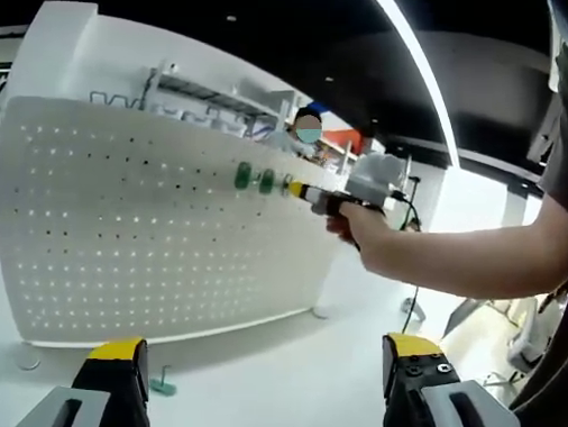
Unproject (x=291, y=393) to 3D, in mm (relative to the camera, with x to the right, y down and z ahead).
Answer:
(20, 302, 320)

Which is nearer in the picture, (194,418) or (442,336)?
(194,418)

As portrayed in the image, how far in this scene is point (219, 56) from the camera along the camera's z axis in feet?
8.169

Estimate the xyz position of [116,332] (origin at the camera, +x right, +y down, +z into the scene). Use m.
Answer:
(-0.271, 0.191, 0.282)

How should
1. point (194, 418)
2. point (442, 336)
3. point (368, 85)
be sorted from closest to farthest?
1. point (194, 418)
2. point (442, 336)
3. point (368, 85)

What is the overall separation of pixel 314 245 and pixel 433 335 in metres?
0.557

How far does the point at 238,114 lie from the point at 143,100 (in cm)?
127.7

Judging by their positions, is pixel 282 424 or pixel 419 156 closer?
pixel 282 424

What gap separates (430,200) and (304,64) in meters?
4.063

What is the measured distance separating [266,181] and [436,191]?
222.81 inches

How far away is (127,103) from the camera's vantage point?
6.485 ft

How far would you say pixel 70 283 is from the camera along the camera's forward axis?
0.721ft

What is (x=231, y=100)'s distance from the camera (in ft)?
8.011

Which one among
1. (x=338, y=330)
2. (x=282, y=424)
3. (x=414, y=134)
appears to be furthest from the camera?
(x=414, y=134)

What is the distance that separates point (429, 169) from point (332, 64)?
3793 mm

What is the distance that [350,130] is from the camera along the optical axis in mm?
4653

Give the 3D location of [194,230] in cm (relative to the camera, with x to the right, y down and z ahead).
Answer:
(-13.4, 2.5, 34.2)

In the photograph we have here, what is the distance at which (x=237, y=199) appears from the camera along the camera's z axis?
380 mm

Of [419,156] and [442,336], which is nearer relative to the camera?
[442,336]

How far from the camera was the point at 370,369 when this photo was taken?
0.422m

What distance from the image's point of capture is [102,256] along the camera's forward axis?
25.1 cm

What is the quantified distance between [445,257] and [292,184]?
0.270m

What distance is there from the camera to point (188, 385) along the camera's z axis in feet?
0.898
